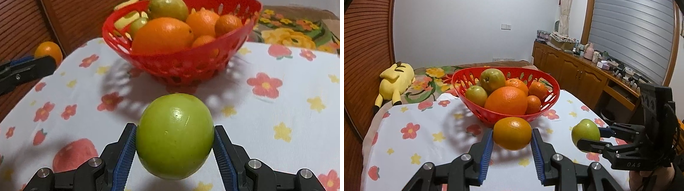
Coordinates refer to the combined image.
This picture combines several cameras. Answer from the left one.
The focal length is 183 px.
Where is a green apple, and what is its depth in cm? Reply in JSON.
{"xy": [175, 136], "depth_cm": 9.7}
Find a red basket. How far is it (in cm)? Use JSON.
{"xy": [188, 62], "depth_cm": 19.8}
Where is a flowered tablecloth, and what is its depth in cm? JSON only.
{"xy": [282, 121], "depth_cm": 19.2}
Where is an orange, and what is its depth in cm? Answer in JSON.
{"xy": [48, 52], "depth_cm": 14.0}
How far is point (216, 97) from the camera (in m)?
0.25
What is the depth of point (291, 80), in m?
0.24
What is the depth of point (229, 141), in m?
0.10
